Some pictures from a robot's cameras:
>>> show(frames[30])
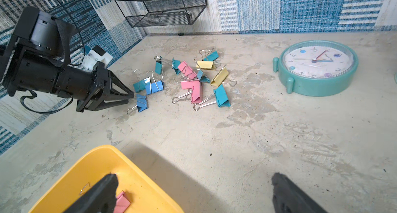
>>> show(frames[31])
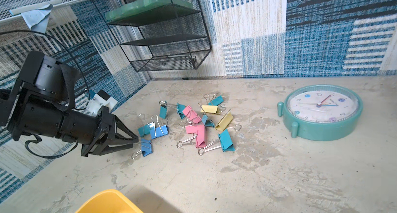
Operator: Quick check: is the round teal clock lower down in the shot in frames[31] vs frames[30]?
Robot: yes
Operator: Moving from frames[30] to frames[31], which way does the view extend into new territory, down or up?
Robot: up
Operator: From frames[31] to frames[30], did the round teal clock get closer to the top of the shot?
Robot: yes
